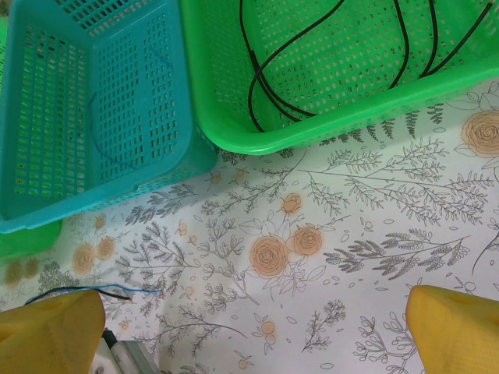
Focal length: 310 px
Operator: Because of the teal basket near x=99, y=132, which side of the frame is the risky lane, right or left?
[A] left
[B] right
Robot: A
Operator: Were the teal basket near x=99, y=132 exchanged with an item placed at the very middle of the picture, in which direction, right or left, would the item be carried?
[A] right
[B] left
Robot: B
